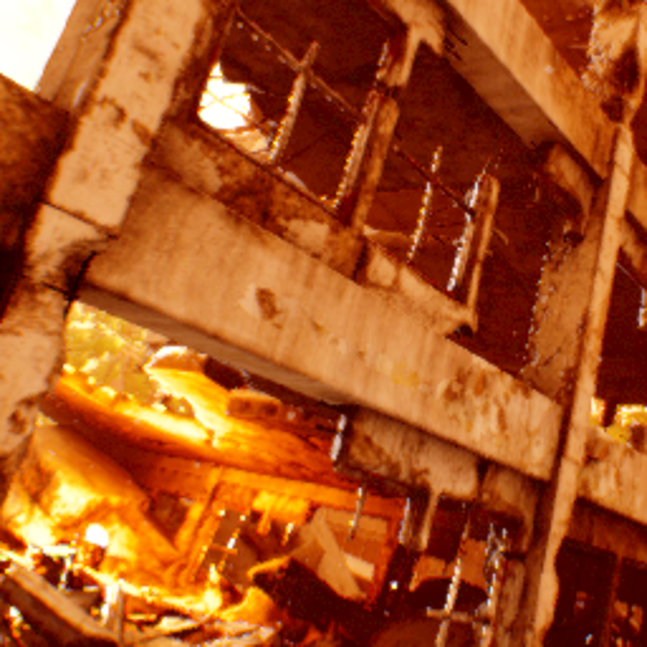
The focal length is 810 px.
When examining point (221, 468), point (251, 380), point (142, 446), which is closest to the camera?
point (251, 380)

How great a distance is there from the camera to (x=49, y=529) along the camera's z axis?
635 inches

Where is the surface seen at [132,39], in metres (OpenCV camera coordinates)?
(-0.87, -1.37, 3.97)

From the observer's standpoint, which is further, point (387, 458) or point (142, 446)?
point (142, 446)

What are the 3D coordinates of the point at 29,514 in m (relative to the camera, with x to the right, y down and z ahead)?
(-5.12, 3.35, 16.25)

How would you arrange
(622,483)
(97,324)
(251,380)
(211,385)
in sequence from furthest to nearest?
(97,324)
(211,385)
(622,483)
(251,380)

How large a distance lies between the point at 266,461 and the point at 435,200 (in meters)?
6.11

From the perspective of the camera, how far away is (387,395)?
215 inches

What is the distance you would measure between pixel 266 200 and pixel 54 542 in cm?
885

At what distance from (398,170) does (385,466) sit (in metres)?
4.73

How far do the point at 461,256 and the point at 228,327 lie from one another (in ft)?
8.17

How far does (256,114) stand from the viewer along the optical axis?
22184 millimetres

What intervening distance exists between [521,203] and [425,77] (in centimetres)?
357

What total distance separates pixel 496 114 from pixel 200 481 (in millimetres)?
12563

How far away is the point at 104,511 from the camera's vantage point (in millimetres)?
17079

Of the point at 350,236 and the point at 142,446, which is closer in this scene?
the point at 350,236

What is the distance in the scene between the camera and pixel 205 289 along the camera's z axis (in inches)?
174

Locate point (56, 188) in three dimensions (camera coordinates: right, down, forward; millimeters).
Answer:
(-1121, -612, 3760)

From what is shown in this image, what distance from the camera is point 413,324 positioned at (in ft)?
18.5

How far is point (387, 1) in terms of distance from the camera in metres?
5.51

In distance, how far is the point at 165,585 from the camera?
16429 millimetres

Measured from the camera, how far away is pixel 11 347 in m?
3.67
